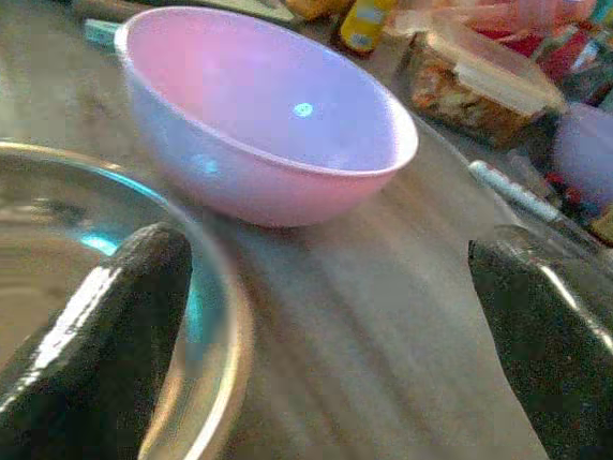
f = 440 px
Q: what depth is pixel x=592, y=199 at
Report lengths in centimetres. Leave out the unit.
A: 37.3
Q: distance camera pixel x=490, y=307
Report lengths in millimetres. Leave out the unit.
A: 92
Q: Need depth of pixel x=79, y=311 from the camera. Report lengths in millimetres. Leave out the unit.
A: 63
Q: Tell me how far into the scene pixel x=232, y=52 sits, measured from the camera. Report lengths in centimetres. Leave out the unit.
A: 23.5
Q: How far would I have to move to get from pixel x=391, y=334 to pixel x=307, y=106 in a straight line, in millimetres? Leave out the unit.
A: 135
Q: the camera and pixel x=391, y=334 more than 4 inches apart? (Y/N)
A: Y
